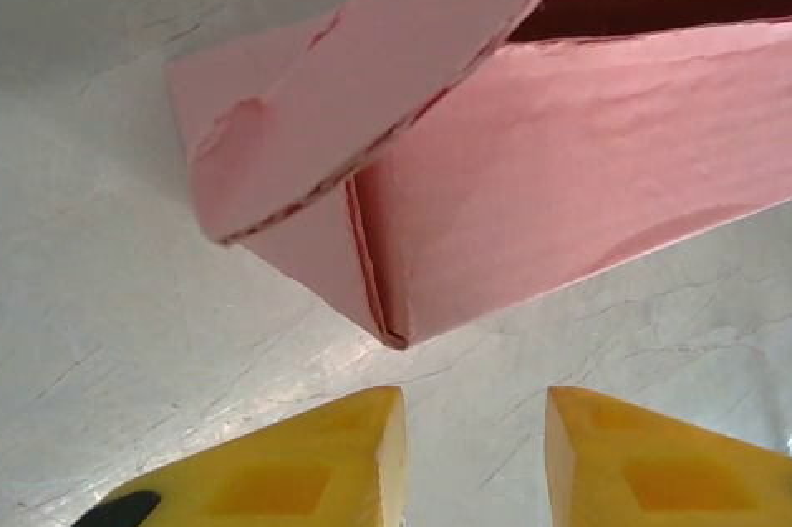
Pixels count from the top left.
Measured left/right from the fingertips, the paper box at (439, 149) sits 0.4 centimetres to the left.
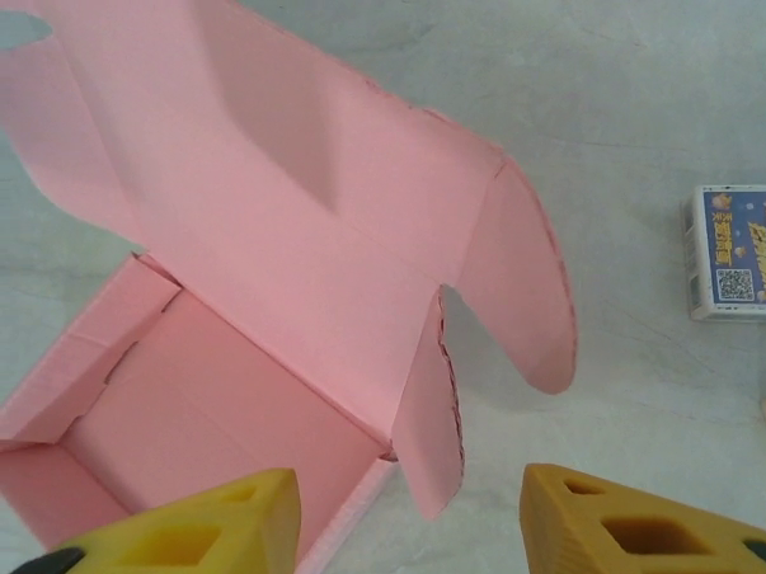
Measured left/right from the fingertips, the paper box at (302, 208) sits 2.7 centimetres to the left.
